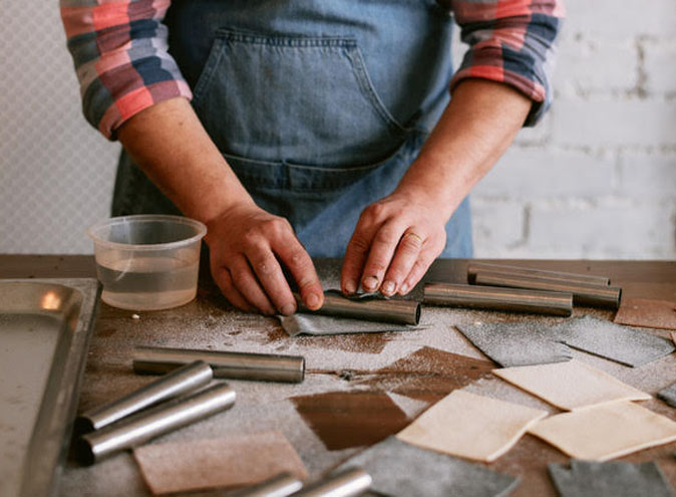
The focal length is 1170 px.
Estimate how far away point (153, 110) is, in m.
1.220
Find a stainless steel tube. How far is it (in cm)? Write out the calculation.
Position in the image: (222, 362)
Endpoints: (133, 356), (304, 368)
Apparent span = √((304 − 133)² + (368 − 356)²) = 171 px
True span ≈ 14.4 cm
Depth = focal length × true span / apparent span = 1170 × 14.4 / 171 = 98.5 cm
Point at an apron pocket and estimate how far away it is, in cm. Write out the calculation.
Position in the image: (293, 101)
Endpoints: (201, 75), (405, 130)
Apparent span = √((405 − 201)² + (130 − 75)²) = 211 px
True span ≈ 23.7 cm
Depth = focal length × true span / apparent span = 1170 × 23.7 / 211 = 131.4 cm
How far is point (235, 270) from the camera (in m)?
1.125
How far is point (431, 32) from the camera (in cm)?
134.7
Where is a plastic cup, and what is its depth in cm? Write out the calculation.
Position in the image: (147, 260)
Endpoints: (95, 260), (199, 259)
Apparent span = √((199 − 95)² + (260 − 259)²) = 104 px
True span ≈ 9.9 cm
Depth = focal length × true span / apparent span = 1170 × 9.9 / 104 = 111.4 cm
